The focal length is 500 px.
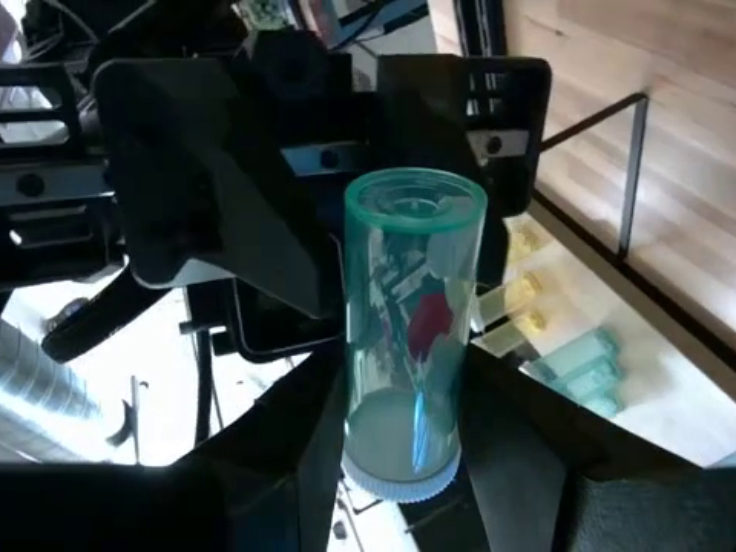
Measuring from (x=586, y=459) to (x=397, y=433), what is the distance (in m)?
0.042

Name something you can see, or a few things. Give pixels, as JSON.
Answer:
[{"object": "clear green-blue medicine bottle", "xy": [411, 307]}]

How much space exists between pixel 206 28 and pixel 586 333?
29.8 cm

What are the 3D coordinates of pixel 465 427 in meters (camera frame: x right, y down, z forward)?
(0.019, 0.029, 0.095)

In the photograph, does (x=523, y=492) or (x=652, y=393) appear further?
(x=652, y=393)

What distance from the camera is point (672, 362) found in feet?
0.898

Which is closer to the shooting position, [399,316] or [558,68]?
[399,316]

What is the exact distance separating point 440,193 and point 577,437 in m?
0.046

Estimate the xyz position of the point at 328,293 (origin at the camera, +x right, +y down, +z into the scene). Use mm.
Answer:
(-8, 4, 106)

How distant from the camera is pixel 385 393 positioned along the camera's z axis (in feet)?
0.308

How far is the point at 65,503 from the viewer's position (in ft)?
0.111

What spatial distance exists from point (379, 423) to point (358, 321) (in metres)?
0.022

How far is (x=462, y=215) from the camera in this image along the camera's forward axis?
0.271ft

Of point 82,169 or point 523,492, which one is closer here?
point 523,492

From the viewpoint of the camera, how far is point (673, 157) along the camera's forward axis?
402 millimetres

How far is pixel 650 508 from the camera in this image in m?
0.047

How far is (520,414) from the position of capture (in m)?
0.073

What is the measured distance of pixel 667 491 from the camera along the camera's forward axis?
45mm
